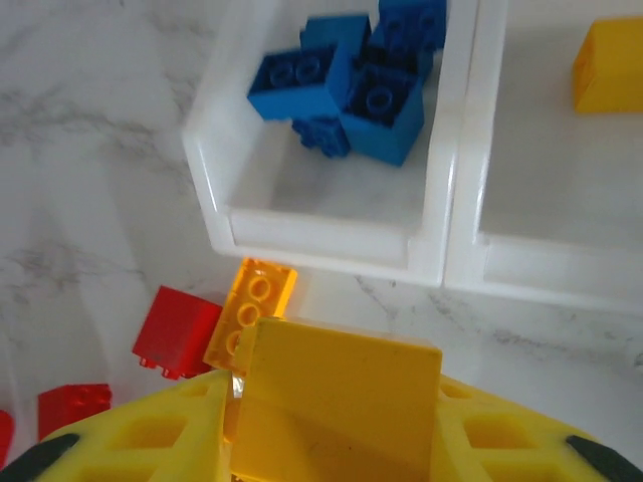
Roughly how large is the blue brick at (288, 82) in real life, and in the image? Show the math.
Physical span ≈ 5.2 cm
Edge pixels: (251, 86), (349, 78)
Apparent span = √((349 - 251)² + (86 - 78)²) = 98 px
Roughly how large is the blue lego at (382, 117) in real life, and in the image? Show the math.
Physical span ≈ 4.6 cm
Edge pixels: (367, 155), (401, 72)
Apparent span = √((401 - 367)² + (155 - 72)²) = 90 px
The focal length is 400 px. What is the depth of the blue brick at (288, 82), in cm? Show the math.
Depth = focal length × physical span / apparent span = 400 × 5.2 / 98 = 21.2 cm
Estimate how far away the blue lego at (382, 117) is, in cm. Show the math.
Depth = focal length × physical span / apparent span = 400 × 4.6 / 90 = 20.4 cm
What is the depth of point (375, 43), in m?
0.215
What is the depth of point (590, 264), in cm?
14.9
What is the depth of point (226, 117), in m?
0.197
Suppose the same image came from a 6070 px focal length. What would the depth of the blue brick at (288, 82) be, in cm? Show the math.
Depth = focal length × physical span / apparent span = 6070 × 5.2 / 98 = 322.1 cm
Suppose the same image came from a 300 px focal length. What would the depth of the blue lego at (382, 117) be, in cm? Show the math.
Depth = focal length × physical span / apparent span = 300 × 4.6 / 90 = 15.3 cm
